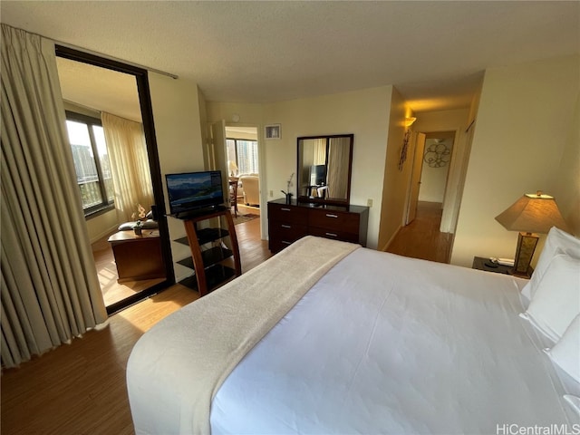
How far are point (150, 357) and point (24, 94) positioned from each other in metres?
1.95

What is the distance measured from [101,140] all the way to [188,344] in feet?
13.0

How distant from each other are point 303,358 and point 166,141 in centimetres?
254

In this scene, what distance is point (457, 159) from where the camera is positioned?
430 centimetres

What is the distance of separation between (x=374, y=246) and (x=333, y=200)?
90 centimetres

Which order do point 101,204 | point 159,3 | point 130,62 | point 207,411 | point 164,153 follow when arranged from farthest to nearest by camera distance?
point 101,204, point 164,153, point 130,62, point 159,3, point 207,411

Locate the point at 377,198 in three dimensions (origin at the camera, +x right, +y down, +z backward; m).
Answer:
(1.20, -0.27, -3.17)

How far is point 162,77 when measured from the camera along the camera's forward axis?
2422mm

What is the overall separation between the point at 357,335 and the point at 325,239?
1.26m

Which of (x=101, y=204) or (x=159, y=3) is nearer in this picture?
(x=159, y=3)

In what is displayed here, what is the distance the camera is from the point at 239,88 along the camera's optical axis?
294cm

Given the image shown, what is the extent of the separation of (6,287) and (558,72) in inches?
183

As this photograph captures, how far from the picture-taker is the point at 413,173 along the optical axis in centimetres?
489

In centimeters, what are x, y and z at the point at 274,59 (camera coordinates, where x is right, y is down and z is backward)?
(-14, -142, -208)

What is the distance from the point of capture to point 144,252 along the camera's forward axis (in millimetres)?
2787

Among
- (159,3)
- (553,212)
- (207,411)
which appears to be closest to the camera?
(207,411)

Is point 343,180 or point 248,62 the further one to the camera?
point 343,180

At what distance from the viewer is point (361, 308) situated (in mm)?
1260

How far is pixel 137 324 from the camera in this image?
2.15 m

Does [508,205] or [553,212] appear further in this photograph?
[508,205]

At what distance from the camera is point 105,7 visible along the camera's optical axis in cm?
135

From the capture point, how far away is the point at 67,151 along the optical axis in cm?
181

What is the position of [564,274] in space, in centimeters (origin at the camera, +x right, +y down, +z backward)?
(130, 27, -110)
